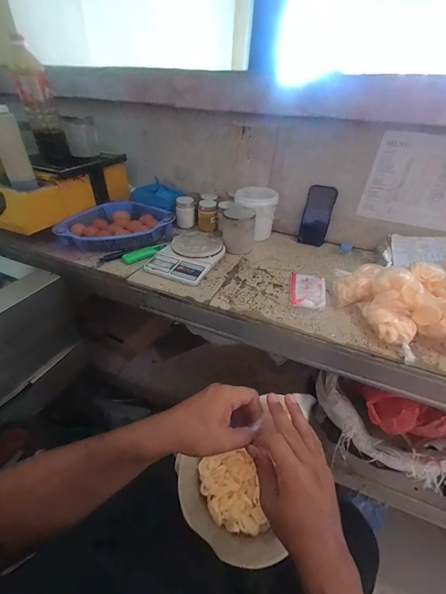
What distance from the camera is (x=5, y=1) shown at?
83.6 centimetres

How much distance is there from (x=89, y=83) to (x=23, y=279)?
0.596m

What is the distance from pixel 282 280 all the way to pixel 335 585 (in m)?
0.512

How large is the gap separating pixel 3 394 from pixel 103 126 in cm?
81.2

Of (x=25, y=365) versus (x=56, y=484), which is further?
(x=25, y=365)

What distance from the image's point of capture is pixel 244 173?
0.823 meters

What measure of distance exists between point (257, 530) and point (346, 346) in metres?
0.412

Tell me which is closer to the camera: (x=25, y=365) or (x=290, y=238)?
(x=25, y=365)

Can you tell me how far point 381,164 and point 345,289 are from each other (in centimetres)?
36.5

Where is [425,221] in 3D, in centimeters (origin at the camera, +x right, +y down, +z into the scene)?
(53.0, -19.7, 70.7)

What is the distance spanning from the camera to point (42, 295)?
59.9 cm

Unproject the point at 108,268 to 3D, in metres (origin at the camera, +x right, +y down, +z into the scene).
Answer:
(-0.288, -0.072, 0.679)

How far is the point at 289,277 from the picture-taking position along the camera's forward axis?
65.9 centimetres

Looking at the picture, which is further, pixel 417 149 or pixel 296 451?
pixel 417 149

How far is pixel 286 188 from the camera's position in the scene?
2.588 ft

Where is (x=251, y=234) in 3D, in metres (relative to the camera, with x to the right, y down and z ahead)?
(0.078, -0.167, 0.727)

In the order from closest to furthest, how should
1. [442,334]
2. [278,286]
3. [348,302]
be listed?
1. [442,334]
2. [348,302]
3. [278,286]

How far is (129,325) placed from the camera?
2.988ft

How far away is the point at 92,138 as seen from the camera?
0.861 m

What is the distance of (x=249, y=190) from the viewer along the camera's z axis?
0.740 meters

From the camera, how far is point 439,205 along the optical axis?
2.232ft

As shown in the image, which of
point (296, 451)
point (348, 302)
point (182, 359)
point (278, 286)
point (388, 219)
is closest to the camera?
point (296, 451)

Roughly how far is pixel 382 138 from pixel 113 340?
37.42 inches
